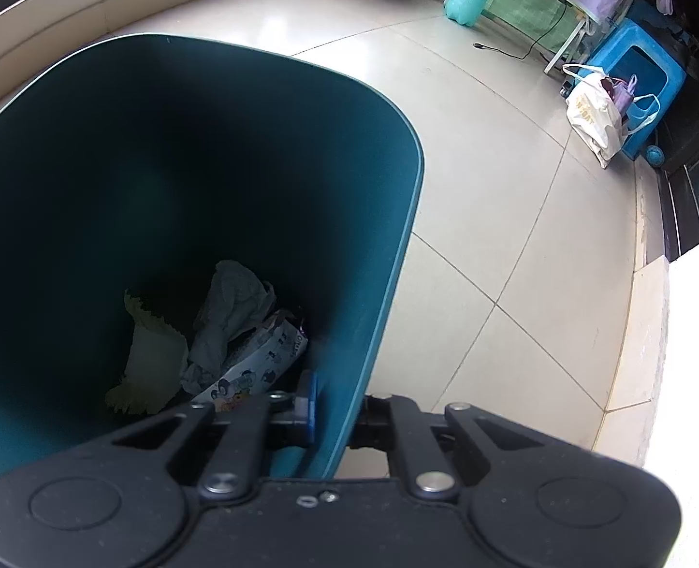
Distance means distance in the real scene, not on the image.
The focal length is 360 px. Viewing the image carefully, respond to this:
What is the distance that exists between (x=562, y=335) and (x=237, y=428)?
555mm

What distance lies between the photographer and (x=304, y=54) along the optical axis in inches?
25.89

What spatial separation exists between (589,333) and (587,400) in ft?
0.392

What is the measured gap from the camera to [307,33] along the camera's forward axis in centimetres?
71.1

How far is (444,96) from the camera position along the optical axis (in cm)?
69.6

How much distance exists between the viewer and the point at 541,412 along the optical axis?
43.0 cm

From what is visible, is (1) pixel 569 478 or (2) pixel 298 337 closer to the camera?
(1) pixel 569 478

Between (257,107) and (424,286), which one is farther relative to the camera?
(424,286)

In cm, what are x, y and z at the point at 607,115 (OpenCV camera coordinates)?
(69.4, -45.0, 70.0)

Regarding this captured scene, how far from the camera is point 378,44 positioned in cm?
75.2

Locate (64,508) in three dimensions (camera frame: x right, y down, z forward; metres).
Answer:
(-0.047, 0.037, 0.037)

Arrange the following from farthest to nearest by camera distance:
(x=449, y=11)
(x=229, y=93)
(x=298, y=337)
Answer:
(x=449, y=11)
(x=298, y=337)
(x=229, y=93)

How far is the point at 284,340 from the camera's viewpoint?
0.325m

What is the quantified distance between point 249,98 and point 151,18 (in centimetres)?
89.5

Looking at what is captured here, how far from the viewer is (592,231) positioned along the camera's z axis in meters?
0.633

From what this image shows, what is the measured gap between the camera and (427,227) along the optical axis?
514 mm

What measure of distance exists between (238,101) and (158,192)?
4.91 inches

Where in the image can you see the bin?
[377,304]
